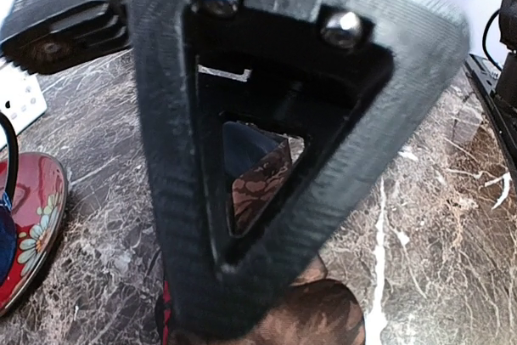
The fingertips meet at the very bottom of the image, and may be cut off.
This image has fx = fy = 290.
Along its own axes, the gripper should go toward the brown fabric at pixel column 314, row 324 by 0.9 cm to the right and 3.6 cm up.
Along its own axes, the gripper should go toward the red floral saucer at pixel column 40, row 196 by 16.5 cm to the left and 1.3 cm up.
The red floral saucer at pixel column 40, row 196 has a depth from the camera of 16.7 cm.
